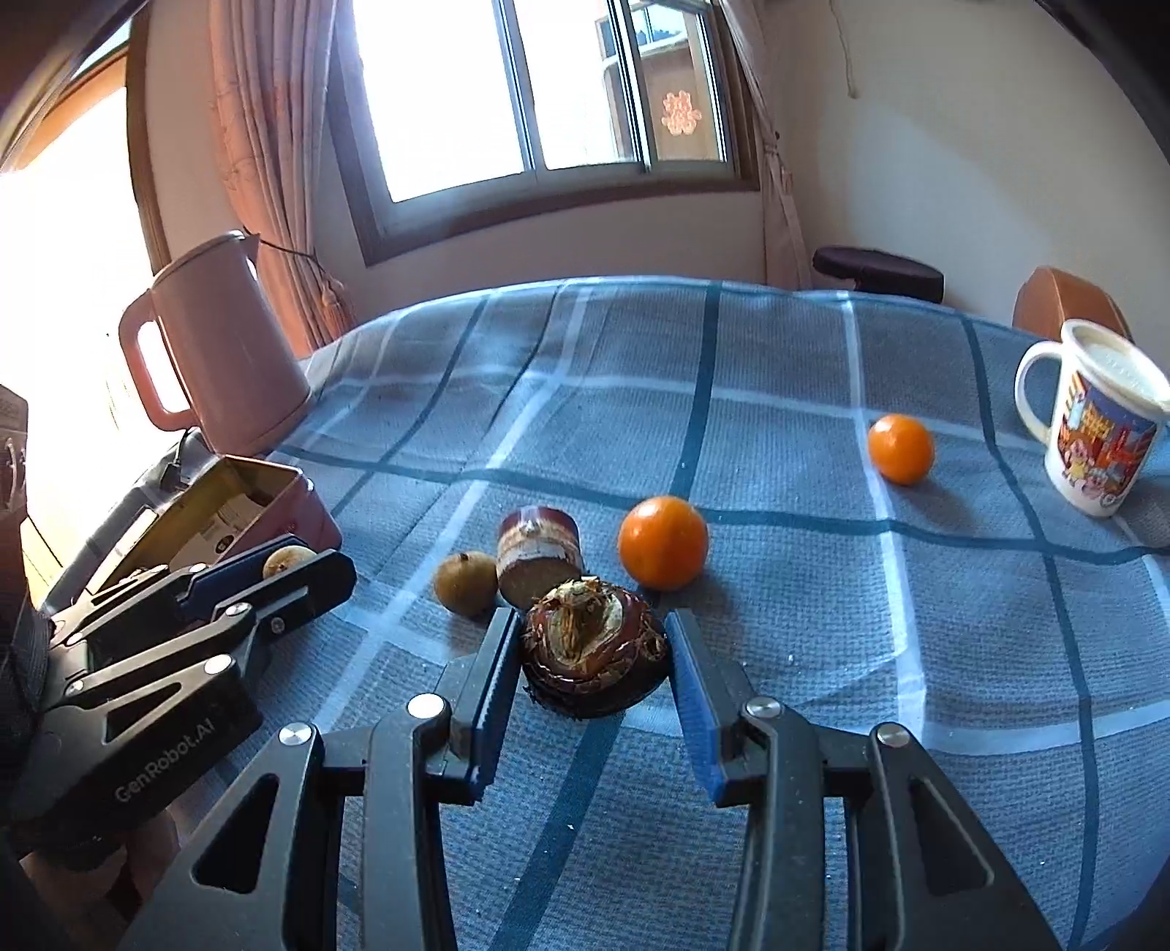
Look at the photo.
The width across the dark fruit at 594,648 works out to 0.036 metres.
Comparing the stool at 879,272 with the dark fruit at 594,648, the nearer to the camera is the dark fruit.
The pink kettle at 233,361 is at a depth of 0.321 metres.
